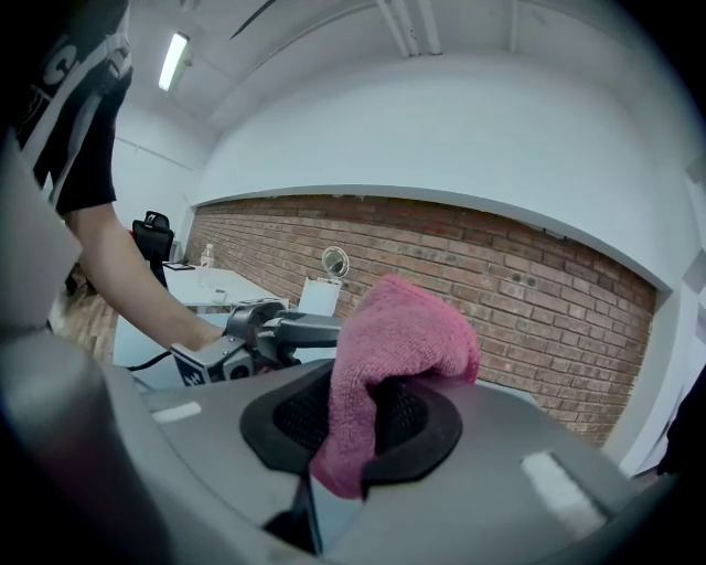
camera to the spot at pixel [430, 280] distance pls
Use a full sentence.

The spot at pixel [430, 280] is at a depth of 26.1 inches.

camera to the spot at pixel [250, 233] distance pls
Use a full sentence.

The spot at pixel [250, 233] is at a depth of 50.1 inches.

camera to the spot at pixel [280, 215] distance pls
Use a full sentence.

The spot at pixel [280, 215] is at a depth of 43.9 inches.

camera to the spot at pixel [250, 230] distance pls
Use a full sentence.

The spot at pixel [250, 230] is at a depth of 50.3 inches.

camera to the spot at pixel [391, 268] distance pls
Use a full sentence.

The spot at pixel [391, 268] is at a depth of 29.2 inches.

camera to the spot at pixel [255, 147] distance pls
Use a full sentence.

The spot at pixel [255, 147] is at a depth of 49.0 inches.

